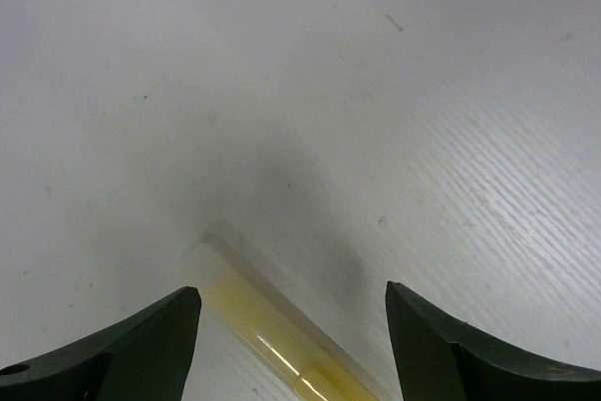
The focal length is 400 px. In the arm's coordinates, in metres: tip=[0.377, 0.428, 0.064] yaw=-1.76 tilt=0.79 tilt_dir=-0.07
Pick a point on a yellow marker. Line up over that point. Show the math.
Yellow marker: pixel (282, 346)
Spot straight below the gripper: (303, 279)
Offset right in the picture ~ -0.010 m
Offset up in the picture ~ -0.031 m
Picture right, in the arm's axes = (cos(yaw), sin(yaw)) = (cos(-1.76), sin(-1.76)) = (-0.188, -0.982)
Picture up, in the arm's axes = (-sin(yaw), cos(yaw)) = (0.982, -0.188)
Move = offset right * picture right + offset up * picture up = -0.010 * (-0.188, -0.982) + (-0.031) * (0.982, -0.188) = (-0.029, 0.016) m
New position = tip + move = (0.377, 0.428) + (-0.029, 0.016) = (0.348, 0.444) m
Length of the move = sqrt((-0.029)**2 + 0.016**2) = 0.033 m
Lined up before moving (within 0.02 m)? 0.033 >= 0.02, so no
